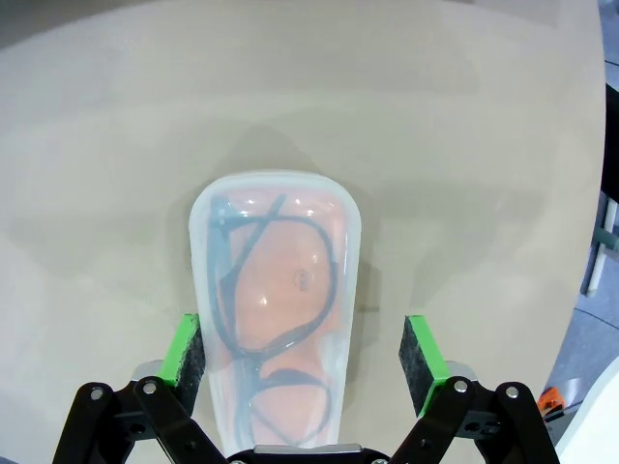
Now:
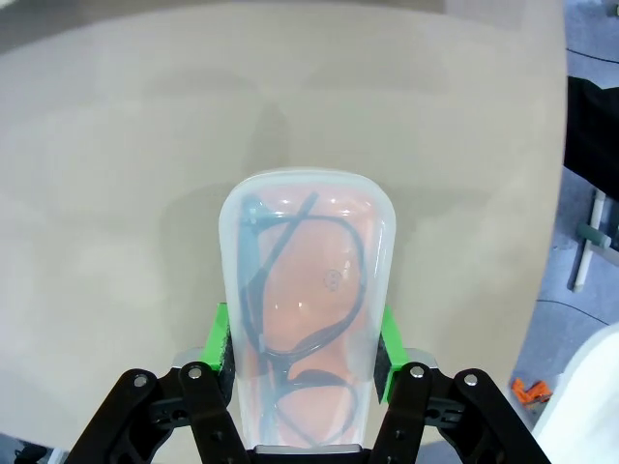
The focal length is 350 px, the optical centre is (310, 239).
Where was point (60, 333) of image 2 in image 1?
[46, 368]
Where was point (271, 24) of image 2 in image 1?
[263, 20]
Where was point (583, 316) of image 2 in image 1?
[596, 321]
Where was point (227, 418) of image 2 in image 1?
on the gripper
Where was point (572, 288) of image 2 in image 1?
[585, 293]
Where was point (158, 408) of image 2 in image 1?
on the gripper
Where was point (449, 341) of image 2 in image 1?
hidden
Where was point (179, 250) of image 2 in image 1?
[163, 290]
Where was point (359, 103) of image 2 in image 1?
[373, 116]
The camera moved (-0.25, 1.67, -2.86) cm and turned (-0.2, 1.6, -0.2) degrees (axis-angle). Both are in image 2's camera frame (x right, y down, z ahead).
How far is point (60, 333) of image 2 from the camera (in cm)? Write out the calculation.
In image 1: (46, 368)
Lens distortion: too large to triangulate
Estimated depth ≈ 19.3 cm
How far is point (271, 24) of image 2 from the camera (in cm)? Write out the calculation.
In image 1: (263, 20)
Lens distortion: too large to triangulate
Estimated depth ≈ 14.2 cm
